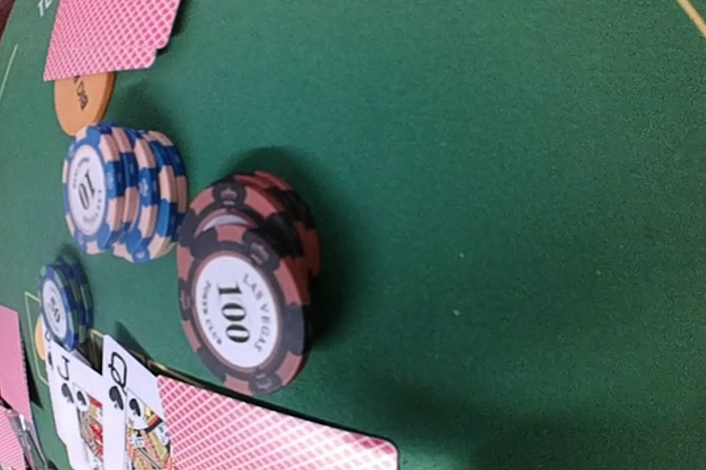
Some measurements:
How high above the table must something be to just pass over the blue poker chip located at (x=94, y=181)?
0.017 m
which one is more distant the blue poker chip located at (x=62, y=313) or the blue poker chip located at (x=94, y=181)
the blue poker chip located at (x=62, y=313)
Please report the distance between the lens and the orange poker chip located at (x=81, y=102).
0.138 m
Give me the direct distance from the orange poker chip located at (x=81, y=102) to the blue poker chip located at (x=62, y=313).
0.086 m
